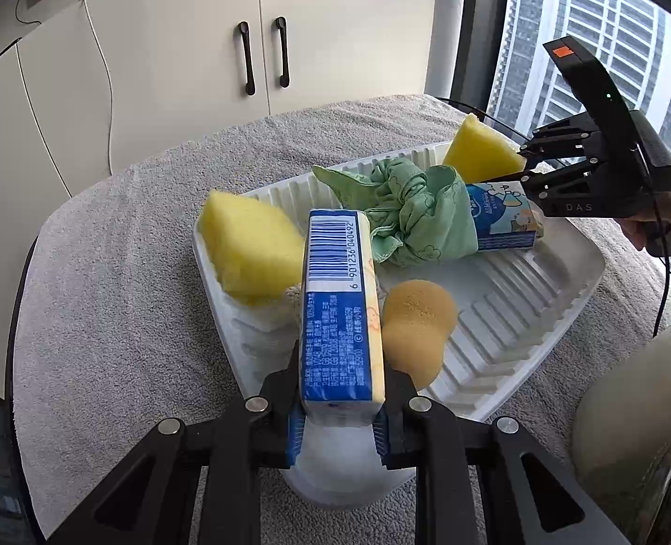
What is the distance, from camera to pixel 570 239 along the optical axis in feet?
0.609

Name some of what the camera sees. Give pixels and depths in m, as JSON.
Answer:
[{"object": "blue tissue pack", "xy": [503, 214], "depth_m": 0.166}, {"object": "yellow-and-blue tissue pack", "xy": [341, 313], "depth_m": 0.086}, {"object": "white tray", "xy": [550, 299], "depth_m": 0.173}, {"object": "green cloth", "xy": [413, 214], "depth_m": 0.154}]

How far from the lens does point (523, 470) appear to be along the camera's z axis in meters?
0.047

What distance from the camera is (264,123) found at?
1.151 feet

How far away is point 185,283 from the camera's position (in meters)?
0.182

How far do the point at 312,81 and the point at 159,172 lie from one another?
31.5 centimetres

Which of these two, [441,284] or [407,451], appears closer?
[407,451]

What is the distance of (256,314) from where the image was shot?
0.156 m

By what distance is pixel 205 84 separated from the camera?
34.2 cm

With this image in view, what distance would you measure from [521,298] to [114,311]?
0.293 m

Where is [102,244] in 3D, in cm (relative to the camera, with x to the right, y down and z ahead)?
(-22.2, -2.8, 20.9)

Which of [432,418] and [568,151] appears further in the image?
[568,151]

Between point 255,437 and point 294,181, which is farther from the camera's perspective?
point 294,181

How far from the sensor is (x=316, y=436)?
11.6 centimetres

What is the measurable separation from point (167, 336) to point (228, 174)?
0.178 metres

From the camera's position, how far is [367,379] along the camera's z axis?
0.075 m

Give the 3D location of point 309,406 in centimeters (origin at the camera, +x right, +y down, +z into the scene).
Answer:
(-0.8, 3.9, 7.8)

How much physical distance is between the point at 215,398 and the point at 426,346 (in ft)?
0.363
